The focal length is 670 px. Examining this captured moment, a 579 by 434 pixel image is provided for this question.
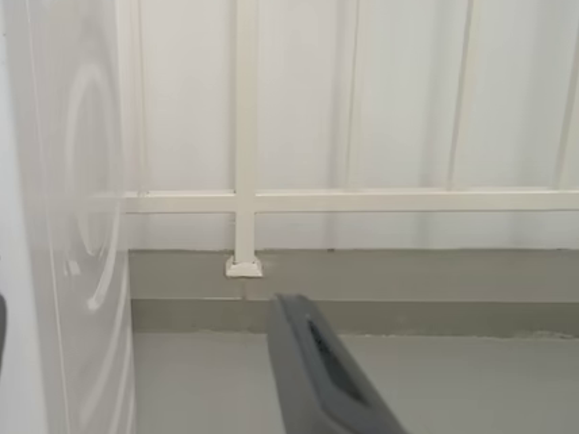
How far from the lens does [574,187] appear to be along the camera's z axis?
1390 mm

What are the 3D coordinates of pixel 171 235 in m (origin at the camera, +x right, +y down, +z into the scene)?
(-0.249, 0.042, 1.369)

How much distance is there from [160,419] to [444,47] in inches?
32.89

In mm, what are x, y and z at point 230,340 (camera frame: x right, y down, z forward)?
(-111, 223, 1207)

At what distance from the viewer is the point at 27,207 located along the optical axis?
0.40 m

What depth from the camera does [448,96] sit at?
1.34 m

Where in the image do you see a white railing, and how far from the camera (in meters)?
(244, 54), 1.192 meters

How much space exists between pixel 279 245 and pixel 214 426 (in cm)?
54.6

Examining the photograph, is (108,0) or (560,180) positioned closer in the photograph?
(108,0)

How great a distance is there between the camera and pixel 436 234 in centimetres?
148.3

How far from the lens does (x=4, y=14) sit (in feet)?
1.17

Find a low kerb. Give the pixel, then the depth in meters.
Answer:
(536,292), 1.335 meters

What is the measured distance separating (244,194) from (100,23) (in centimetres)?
66.0

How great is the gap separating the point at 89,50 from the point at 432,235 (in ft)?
3.38

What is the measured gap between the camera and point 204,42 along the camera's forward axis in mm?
1233

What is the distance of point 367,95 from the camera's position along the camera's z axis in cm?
132.0

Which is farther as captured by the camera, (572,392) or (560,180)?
(560,180)

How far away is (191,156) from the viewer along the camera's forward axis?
1.30m

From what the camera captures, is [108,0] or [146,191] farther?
[146,191]
